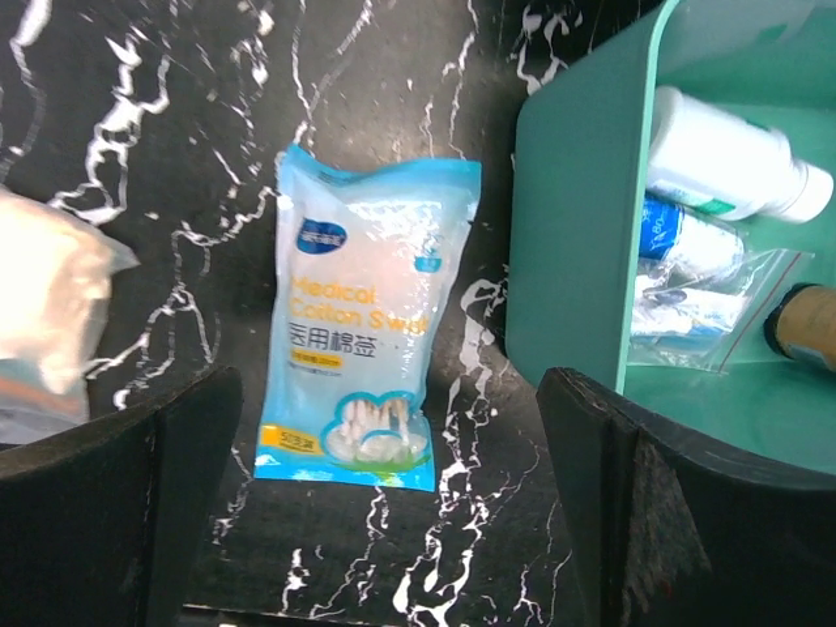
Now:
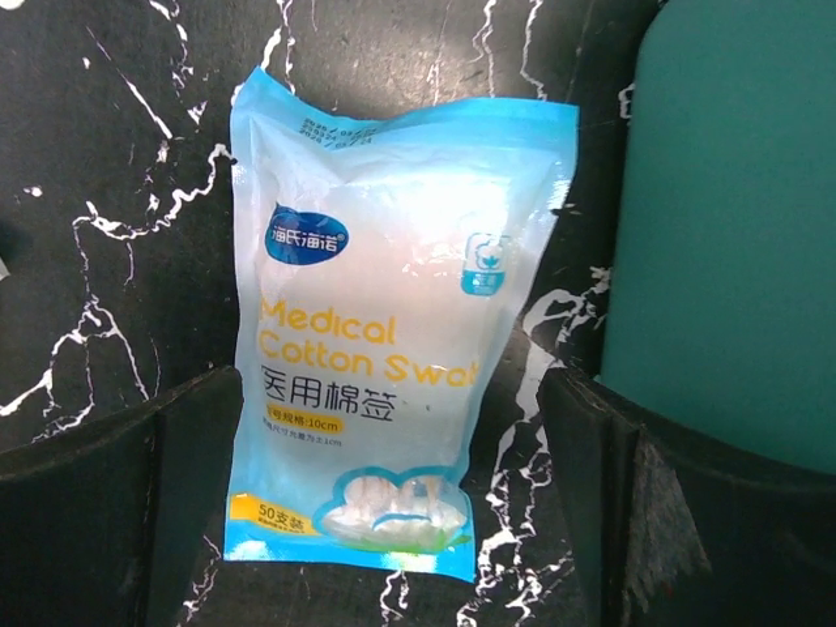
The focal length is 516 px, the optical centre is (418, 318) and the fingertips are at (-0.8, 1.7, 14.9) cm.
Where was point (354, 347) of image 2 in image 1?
[349, 306]
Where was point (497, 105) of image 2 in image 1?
[435, 162]
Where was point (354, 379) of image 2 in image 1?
[349, 328]
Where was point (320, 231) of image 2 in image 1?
[330, 233]
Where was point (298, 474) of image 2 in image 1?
[311, 401]
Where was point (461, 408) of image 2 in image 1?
[418, 349]
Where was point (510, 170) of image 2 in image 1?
[440, 198]
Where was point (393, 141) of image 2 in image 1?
[373, 183]
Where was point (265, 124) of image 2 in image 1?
[299, 173]
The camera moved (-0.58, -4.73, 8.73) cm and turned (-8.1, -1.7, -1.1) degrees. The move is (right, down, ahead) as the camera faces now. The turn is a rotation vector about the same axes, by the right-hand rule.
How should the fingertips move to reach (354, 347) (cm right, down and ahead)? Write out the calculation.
Same point in image 1: (349, 306)
Lens distortion: small
Without the rotation = (349, 306) rotated by (8.1, 1.7, 1.1) degrees = (365, 231)
Shift in y = 231 - 347 = -116 px
Pixels from centre = 231 - 318 = -87 px
Depth = (focal length * move down - pixels from centre * move ahead) / shift = (516 * (-4.73) - (-87) * 8.73) / (-116) = (-2440.68 - (-759.51)) / (-116) = -1681.17 / (-116) = 14.5 cm
Right of the camera = (x - centre x) * depth / focal length = (354 - 418) * 14.5 / 516 = -1.8 cm
Down from the camera = (y - centre y) * depth / focal length = (347 - 318) * 14.5 / 516 = 0.8 cm
Offset = (right, down, depth) - fingertips = (-1.8, 0.8, 14.5) - (-0.8, 1.7, 14.9) = (-1.0, -0.9, -0.4) cm
Between the fingers? yes
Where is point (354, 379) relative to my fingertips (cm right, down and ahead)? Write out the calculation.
Same point in image 1: (349, 328)
Lens distortion: small
Without the rotation = (349, 328) rotated by (8.1, 1.7, 1.1) degrees = (365, 254)
Shift in y = 254 - 379 = -125 px
Pixels from centre = 254 - 318 = -64 px
Depth = (focal length * move down - pixels from centre * move ahead) / shift = (516 * (-4.73) - (-64) * 8.73) / (-125) = (-2440.68 - (-558.72)) / (-125) = -1881.96 / (-125) = 15.1 cm
Right of the camera = (x - centre x) * depth / focal length = (354 - 418) * 15.1 / 516 = -1.9 cm
Down from the camera = (y - centre y) * depth / focal length = (379 - 318) * 15.1 / 516 = 1.8 cm
Offset = (right, down, depth) - fingertips = (-1.9, 1.8, 15.1) - (-0.8, 1.7, 14.9) = (-1.1, 0.1, 0.2) cm
Between the fingers? yes
